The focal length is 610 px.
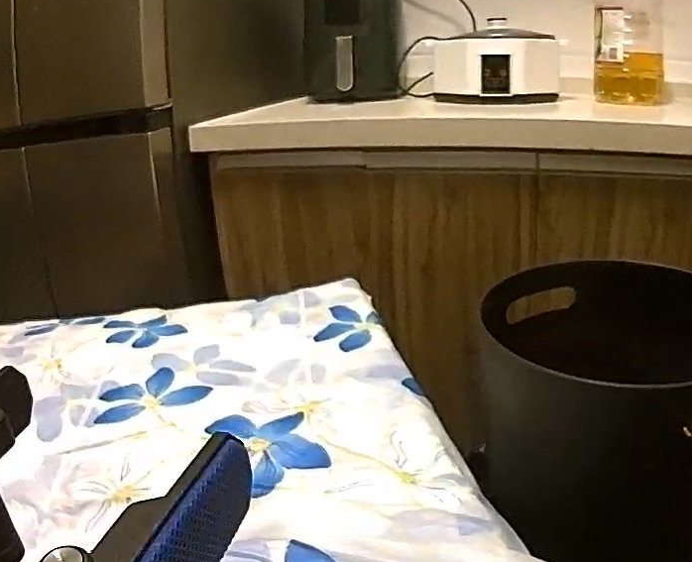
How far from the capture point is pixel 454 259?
3.408 ft

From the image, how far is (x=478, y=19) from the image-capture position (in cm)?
137.0

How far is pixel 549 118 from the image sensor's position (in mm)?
882

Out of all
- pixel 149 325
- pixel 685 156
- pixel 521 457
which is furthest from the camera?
pixel 685 156

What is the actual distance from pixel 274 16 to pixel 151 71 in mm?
486

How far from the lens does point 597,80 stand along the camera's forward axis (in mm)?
1168

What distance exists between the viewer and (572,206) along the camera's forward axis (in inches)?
36.79

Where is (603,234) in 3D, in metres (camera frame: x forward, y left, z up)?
(0.933, -0.423, 0.078)

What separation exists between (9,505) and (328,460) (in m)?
0.24

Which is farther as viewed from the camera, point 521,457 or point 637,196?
point 637,196

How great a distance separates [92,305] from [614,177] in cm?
104.2

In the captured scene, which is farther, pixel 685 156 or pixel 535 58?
pixel 535 58

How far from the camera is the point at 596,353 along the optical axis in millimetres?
541

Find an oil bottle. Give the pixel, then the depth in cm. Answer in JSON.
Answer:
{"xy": [629, 36], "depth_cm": 107.9}

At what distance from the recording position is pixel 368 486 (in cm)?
38.7

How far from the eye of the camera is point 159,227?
1.07m

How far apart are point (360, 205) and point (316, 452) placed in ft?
2.25

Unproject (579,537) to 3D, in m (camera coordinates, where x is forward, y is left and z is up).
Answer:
(0.387, -0.161, -0.190)
